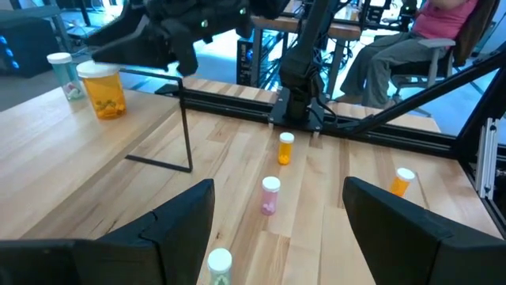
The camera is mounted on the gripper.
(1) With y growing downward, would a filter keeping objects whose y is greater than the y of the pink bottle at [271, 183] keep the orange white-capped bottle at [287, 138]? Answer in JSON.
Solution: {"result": "no"}
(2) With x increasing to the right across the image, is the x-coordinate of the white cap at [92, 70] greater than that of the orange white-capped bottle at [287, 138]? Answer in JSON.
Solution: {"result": "no"}
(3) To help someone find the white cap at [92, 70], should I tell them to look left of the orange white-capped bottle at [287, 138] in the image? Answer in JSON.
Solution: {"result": "yes"}
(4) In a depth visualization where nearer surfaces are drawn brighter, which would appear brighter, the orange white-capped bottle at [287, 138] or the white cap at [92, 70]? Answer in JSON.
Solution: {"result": "the white cap"}
